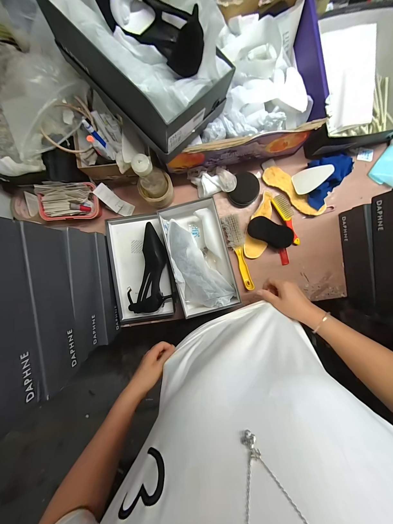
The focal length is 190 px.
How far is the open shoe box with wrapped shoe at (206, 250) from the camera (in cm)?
53.3
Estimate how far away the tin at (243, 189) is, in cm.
54.3
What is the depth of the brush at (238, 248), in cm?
55.9
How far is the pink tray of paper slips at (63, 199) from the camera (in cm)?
53.3
